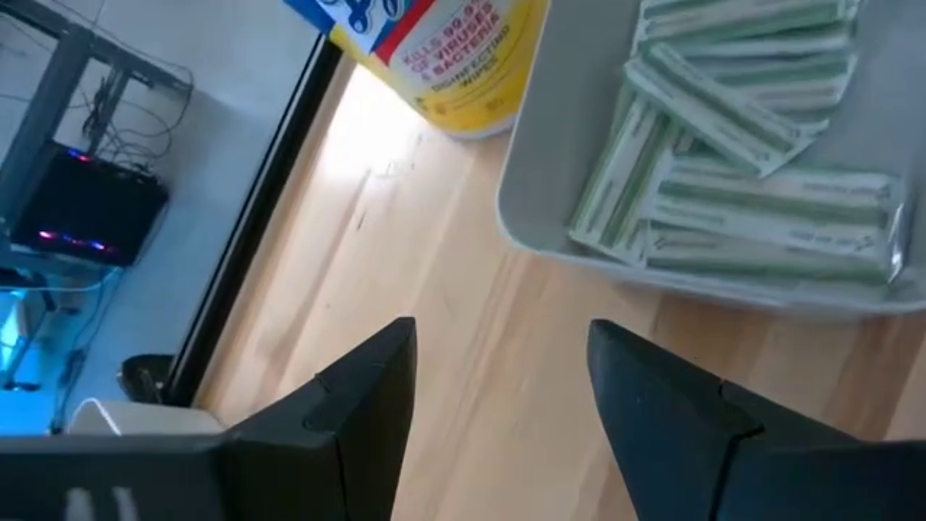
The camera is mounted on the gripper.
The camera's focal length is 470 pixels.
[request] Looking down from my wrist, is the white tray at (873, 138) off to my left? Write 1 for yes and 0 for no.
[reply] 0
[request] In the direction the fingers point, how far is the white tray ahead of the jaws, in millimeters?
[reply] 95
